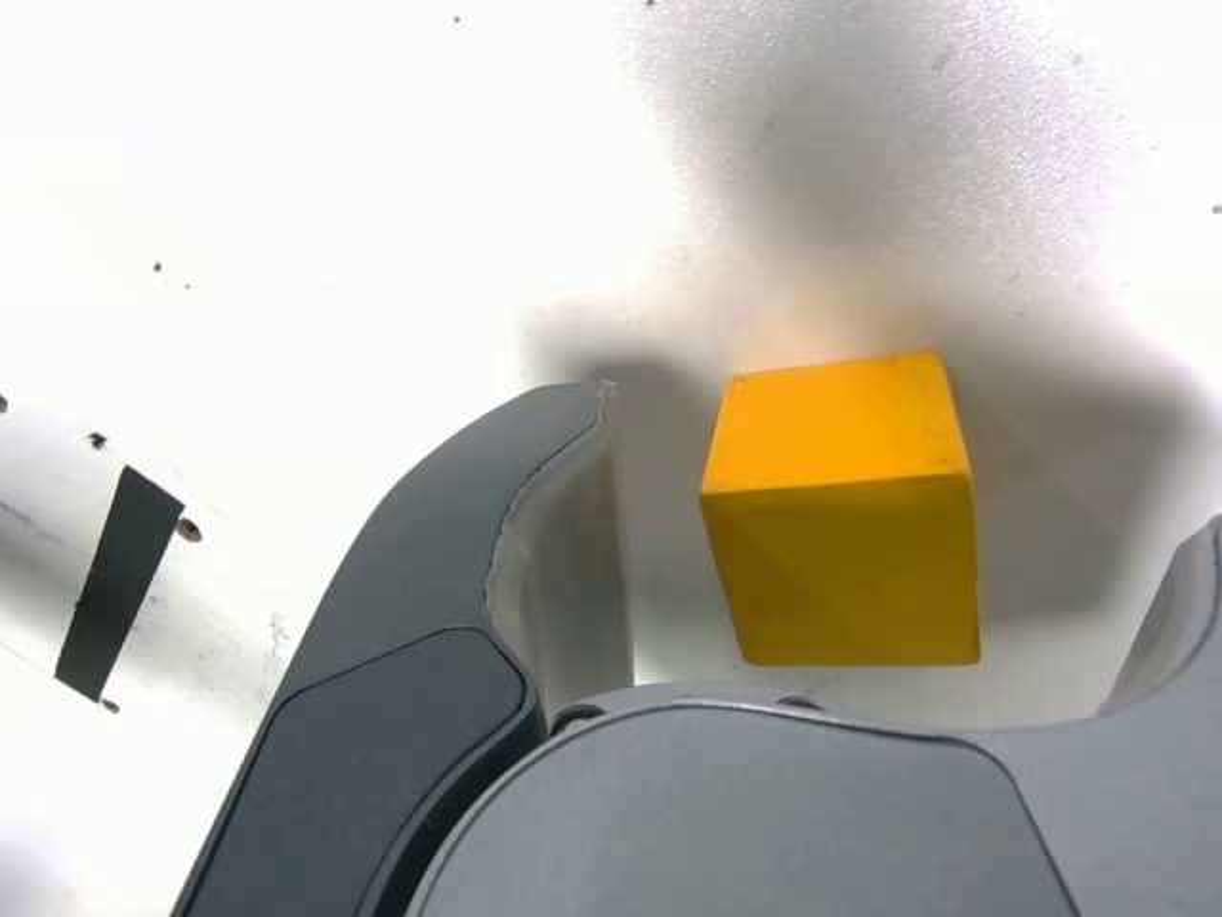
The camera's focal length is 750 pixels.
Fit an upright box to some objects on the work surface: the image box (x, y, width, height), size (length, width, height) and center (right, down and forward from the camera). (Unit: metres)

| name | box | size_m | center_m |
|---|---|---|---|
| yellow cube | [701, 353, 279, 312] | [0.039, 0.039, 0.041] | [0.042, 0.008, 0.136] |

